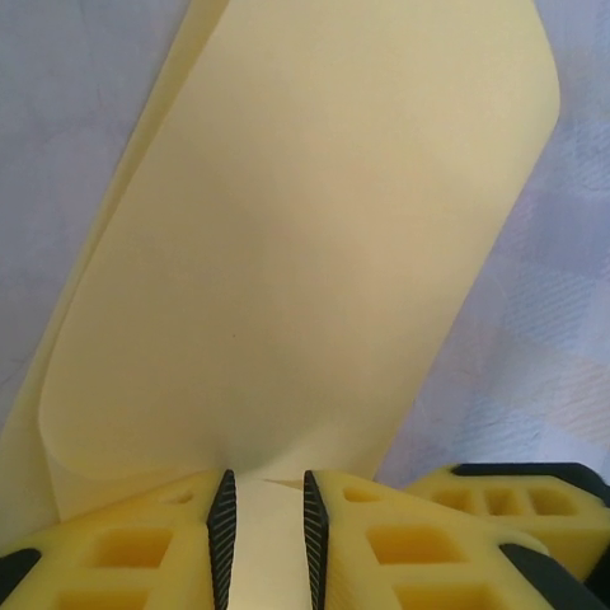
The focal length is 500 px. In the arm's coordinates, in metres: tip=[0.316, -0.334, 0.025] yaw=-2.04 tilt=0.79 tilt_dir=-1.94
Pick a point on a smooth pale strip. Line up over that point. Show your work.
Smooth pale strip: at (13, 501)
Spot straight below the gripper: (247, 481)
Offset right in the image ~ -0.039 m
Offset up in the image ~ 0.019 m (as if seen from straight overhead; perspective puts the point's pixel below the landing spot)
Image right, in the arm's axes = (cos(yaw), sin(yaw)) = (cos(-2.04), sin(-2.04)) = (-0.452, -0.892)
Image up, in the arm's axes = (-sin(yaw), cos(yaw)) = (0.892, -0.452)
Move = offset right * image right + offset up * image up = -0.039 * (-0.452, -0.892) + 0.019 * (0.892, -0.452) = (0.035, 0.026) m
Goal = tip + move = (0.316, -0.334) + (0.035, 0.026) = (0.351, -0.308) m
Length of the move = sqrt(0.035**2 + 0.026**2) = 0.044 m
Lined up already (within 0.02 m)? 0.044 >= 0.02, so no
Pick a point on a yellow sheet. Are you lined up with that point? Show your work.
Yellow sheet: at (287, 247)
Spot straight below the gripper: (247, 481)
Offset right in the image ~ 0.010 m
Offset up in the image ~ 0.044 m
Image right, in the arm's axes = (cos(yaw), sin(yaw)) = (cos(-2.04), sin(-2.04)) = (-0.452, -0.892)
Image up, in the arm's axes = (-sin(yaw), cos(yaw)) = (0.892, -0.452)
Move = offset right * image right + offset up * image up = 0.010 * (-0.452, -0.892) + 0.044 * (0.892, -0.452) = (0.035, -0.029) m
Goal = tip + move = (0.316, -0.334) + (0.035, -0.029) = (0.351, -0.363) m
Length of the move = sqrt(0.035**2 + (-0.029)**2) = 0.045 m
Lined up (within 0.02 m)? 0.045 >= 0.02, so no
